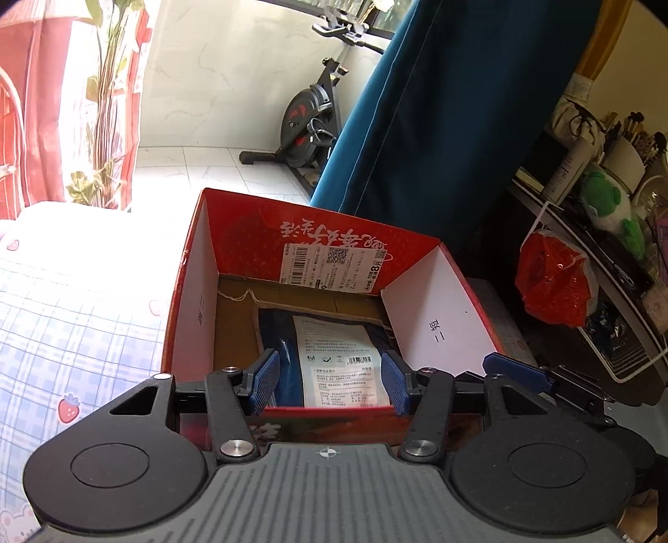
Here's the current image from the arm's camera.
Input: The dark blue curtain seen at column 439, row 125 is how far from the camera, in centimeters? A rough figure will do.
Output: about 41 cm
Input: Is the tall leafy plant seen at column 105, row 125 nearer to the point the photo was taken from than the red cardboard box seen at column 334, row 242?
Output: no
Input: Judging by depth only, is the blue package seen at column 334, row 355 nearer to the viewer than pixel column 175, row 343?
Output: no
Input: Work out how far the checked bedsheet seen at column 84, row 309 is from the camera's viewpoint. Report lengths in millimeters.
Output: about 277 mm
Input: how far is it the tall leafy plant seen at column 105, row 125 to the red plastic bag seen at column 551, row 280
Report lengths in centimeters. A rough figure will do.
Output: about 97 cm
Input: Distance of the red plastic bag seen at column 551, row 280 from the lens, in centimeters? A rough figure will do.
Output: about 40 cm
